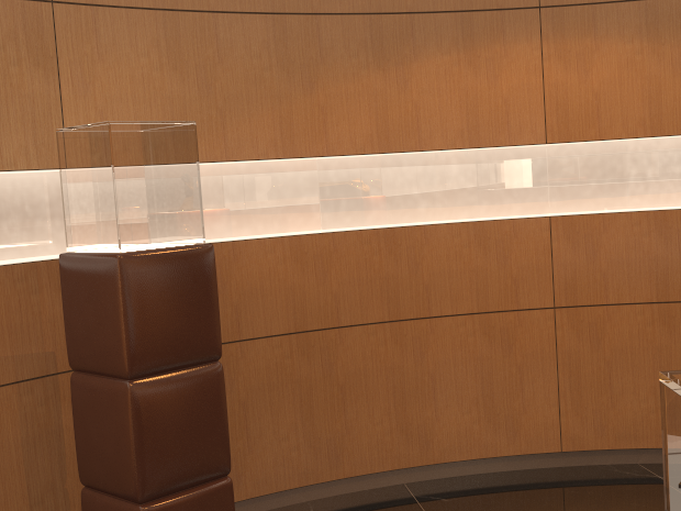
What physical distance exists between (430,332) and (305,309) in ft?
2.37

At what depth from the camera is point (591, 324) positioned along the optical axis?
541 cm

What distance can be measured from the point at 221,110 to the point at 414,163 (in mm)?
1090

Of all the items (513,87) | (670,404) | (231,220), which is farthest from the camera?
(513,87)

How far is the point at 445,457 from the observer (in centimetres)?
545

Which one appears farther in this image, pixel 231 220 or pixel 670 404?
pixel 231 220

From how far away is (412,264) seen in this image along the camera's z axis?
17.5 feet

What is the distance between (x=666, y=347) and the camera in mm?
5343

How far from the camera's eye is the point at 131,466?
3807 mm

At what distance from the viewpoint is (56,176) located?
4484 millimetres

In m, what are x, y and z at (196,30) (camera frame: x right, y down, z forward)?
(-0.71, -1.11, 4.88)

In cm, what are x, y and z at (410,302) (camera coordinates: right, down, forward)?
(39, 26, 536)

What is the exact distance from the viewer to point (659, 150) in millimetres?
5259

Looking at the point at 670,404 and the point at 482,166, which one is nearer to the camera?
the point at 670,404

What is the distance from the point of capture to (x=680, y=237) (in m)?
5.27

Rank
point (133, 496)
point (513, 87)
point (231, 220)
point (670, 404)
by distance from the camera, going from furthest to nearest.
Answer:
point (513, 87) → point (231, 220) → point (133, 496) → point (670, 404)

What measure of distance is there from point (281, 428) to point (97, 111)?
187 centimetres

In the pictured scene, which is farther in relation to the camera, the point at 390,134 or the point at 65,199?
the point at 390,134

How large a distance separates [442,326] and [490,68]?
1.45m

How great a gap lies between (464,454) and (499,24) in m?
2.40

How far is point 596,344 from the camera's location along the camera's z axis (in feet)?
17.7

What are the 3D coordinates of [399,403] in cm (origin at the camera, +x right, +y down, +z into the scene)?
(33, 82, 538)

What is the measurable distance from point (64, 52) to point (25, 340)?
1.30 metres
